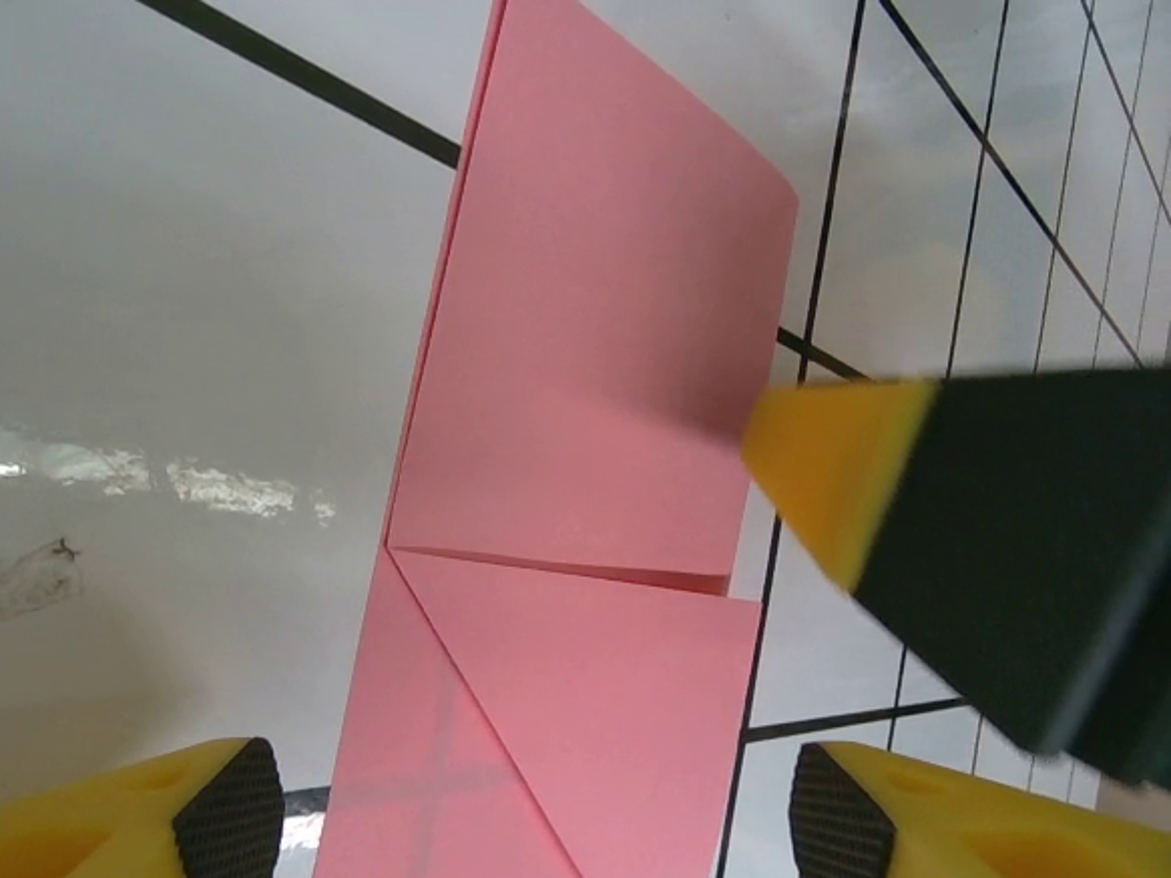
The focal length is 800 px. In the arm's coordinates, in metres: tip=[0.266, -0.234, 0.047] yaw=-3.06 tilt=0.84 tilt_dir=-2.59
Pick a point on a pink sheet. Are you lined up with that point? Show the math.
Pink sheet: pixel (531, 782)
Where the gripper would land if it went straight down: (358, 691)
Offset right in the image ≈ 0.037 m
Offset up in the image ≈ -0.028 m
Image right, in the arm's axes = (cos(yaw), sin(yaw)) = (cos(-3.06), sin(-3.06)) = (-0.997, -0.082)
Image up, in the arm's axes = (-sin(yaw), cos(yaw)) = (0.082, -0.997)
Move = offset right × image right + offset up × image up = 0.037 × (-0.997, -0.082) + (-0.028) × (0.082, -0.997) = (-0.039, 0.025) m
Goal = tip + move = (0.266, -0.234) + (-0.039, 0.025) = (0.227, -0.209) m
Distance to move = √((-0.039)² + 0.025²) = 0.046 m
Lined up (within 0.02 m)? 0.046 ≥ 0.02, so no
